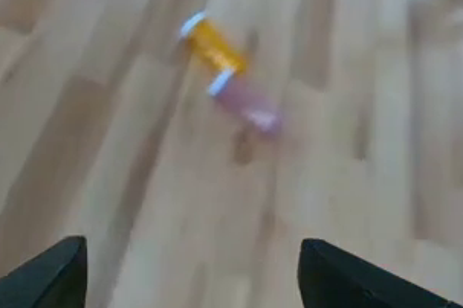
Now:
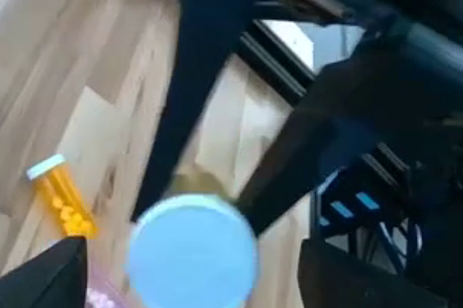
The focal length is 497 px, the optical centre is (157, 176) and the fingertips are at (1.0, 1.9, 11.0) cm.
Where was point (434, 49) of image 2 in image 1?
out of view
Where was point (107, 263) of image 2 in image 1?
[264, 88]
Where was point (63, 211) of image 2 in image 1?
[215, 58]
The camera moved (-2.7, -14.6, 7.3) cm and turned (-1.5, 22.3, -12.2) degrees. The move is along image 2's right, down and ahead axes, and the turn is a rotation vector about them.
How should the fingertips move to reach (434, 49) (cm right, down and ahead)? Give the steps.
Match in image 1: out of view, so can't triangulate
Depth by eye ≈ 13.4 cm
Right of the camera ≈ 7.6 cm
Down from the camera ≈ -3.5 cm
From the fingertips = (right, down, depth) − fingertips = (7.6, -3.5, 13.4) − (1.0, 1.9, 11.0) = (6.6, -5.4, 2.4) cm
Would the fingertips close on that exact spot? no
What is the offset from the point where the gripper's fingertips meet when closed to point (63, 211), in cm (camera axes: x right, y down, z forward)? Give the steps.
Match in image 1: (215, 58)
Lens distortion: small
With the camera's turn undone = (215, 58) rotated by (1.5, -22.3, 12.2) degrees = (46, 36)
Shift in y = 36 − 211 = -175 px
Pixels from centre = 36 − 176 = -140 px
Depth = (focal length × move down − pixels from centre × move ahead) ÷ shift = (497 × (-14.6) − (-140) × 7.3) ÷ (-175) = (-7256.2 − (-1022)) ÷ (-175) = -6234.2 ÷ (-175) = 35.6 cm
Right of the camera = (x − centre x) × depth ÷ focal length = (63 − 157) × 35.6 ÷ 497 = -6.7 cm
Down from the camera = (y − centre y) × depth ÷ focal length = (211 − 176) × 35.6 ÷ 497 = 2.5 cm
From the fingertips = (right, down, depth) − fingertips = (-6.7, 2.5, 35.6) − (1.0, 1.9, 11.0) = (-7.7, 0.6, 24.6) cm
Would the fingertips close on that exact spot? no
